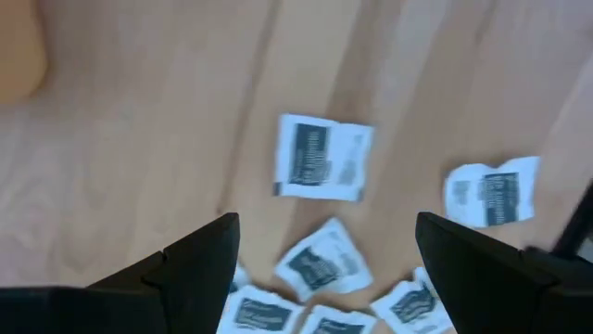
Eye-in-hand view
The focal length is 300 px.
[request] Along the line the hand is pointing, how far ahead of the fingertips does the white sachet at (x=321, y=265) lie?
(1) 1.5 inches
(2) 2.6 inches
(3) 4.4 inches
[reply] (2) 2.6 inches
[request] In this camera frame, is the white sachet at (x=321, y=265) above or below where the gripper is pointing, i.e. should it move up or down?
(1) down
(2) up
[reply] (1) down
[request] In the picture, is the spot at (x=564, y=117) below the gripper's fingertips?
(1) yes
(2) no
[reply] (2) no
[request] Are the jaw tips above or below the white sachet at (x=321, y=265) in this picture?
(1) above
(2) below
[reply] (1) above
